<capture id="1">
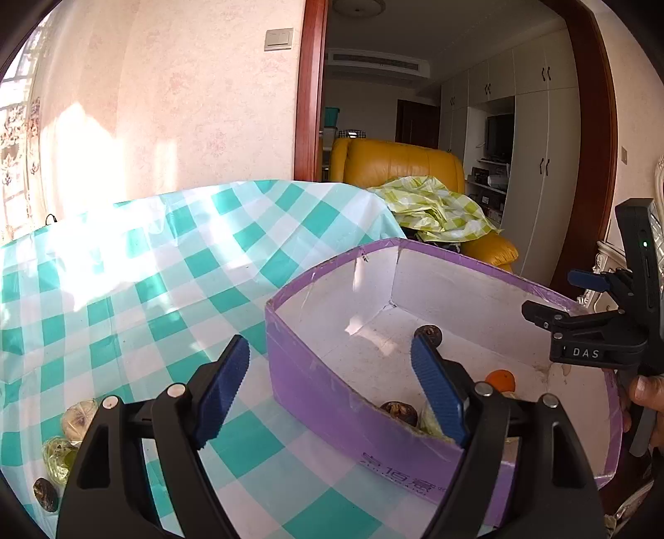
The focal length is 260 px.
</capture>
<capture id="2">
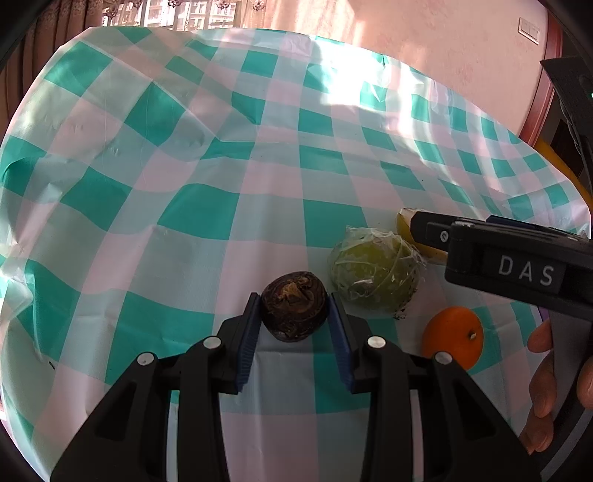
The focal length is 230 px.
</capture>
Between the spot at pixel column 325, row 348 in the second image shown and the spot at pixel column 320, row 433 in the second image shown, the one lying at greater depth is the spot at pixel column 325, row 348 in the second image shown.
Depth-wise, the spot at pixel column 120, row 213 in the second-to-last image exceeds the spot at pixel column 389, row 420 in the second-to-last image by 10.1 inches.
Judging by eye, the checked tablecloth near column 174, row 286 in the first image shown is 15.5 inches from the camera.
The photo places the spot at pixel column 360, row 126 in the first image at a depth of 164.2 inches.
